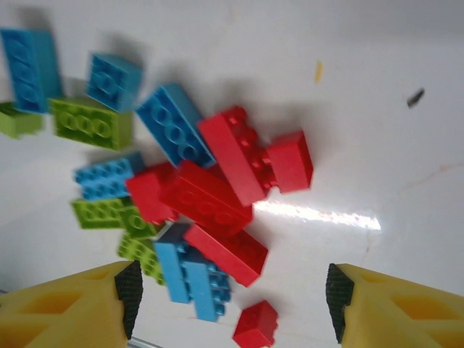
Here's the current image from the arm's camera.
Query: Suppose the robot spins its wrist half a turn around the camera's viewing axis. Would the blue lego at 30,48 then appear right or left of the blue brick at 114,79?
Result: Right.
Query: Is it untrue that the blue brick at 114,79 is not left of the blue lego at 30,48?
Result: No.
